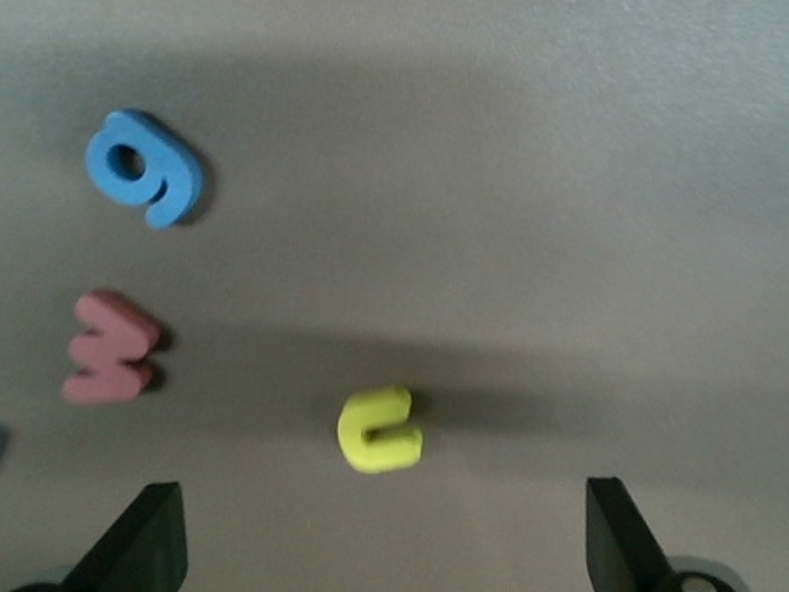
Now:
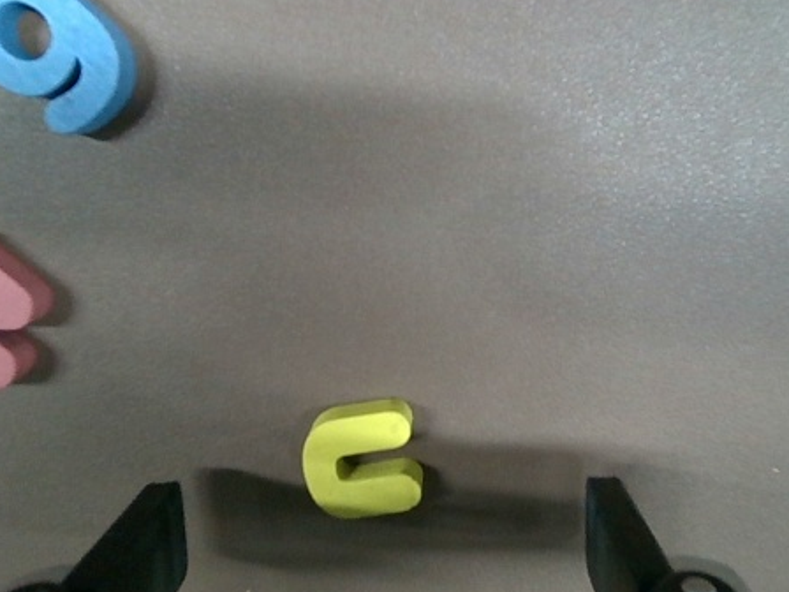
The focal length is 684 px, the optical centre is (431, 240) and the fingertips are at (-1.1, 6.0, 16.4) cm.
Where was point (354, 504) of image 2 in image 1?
[374, 464]
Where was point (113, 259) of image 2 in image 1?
[199, 304]
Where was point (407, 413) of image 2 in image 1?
[407, 398]
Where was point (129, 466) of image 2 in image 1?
[220, 441]
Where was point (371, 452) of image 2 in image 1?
[384, 426]
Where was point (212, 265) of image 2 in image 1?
[264, 304]
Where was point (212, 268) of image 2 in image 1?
[265, 306]
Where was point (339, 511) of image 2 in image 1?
[364, 469]
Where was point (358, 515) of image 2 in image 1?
[378, 471]
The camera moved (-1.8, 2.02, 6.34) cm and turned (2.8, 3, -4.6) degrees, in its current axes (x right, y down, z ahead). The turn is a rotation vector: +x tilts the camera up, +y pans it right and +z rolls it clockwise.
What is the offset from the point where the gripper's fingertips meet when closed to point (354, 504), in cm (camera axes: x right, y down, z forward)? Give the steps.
Match in image 1: (374, 464)
Lens distortion: small
With the camera's turn undone = (374, 464) rotated by (-2.8, -3, 4.6) degrees = (317, 496)
Shift in x = 317 - 354 = -37 px
Pixels from centre = 317 - 431 = -114 px
Depth = (focal length * move right - pixels from centre * move ahead) / shift = (684 * (-1.8) - (-114) * 6.34) / (-37) = (-1231.2 - (-722.76)) / (-37) = -508.44 / (-37) = 13.7 cm
Right of the camera = (x - centre x) * depth / focal length = (354 - 431) * 13.7 / 684 = -1.5 cm
Down from the camera = (y - centre y) * depth / focal length = (504 - 240) * 13.7 / 684 = 5.3 cm
From the fingertips = (right, down, depth) - fingertips = (-1.5, 5.3, 13.7) - (-1.1, 6.0, 16.4) = (-0.4, -0.7, -2.7) cm
Between the fingers? maybe
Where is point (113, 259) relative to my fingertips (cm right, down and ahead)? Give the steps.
Match in image 1: (199, 304)
Lens distortion: small
With the camera's turn undone = (199, 304) rotated by (-2.8, -3, 4.6) degrees = (151, 319)
Shift in y = 319 - 259 = 60 px
Pixels from centre = 319 - 240 = 79 px
Depth = (focal length * move down - pixels from centre * move ahead) / shift = (684 * 2.02 - 79 * 6.34) / 60 = (1381.68 - 500.86) / 60 = 880.82 / 60 = 14.7 cm
Right of the camera = (x - centre x) * depth / focal length = (113 - 431) * 14.7 / 684 = -6.8 cm
Down from the camera = (y - centre y) * depth / focal length = (259 - 240) * 14.7 / 684 = 0.4 cm
From the fingertips = (right, down, depth) - fingertips = (-6.8, 0.4, 14.7) - (-1.1, 6.0, 16.4) = (-5.7, -5.6, -1.7) cm
Between the fingers? no
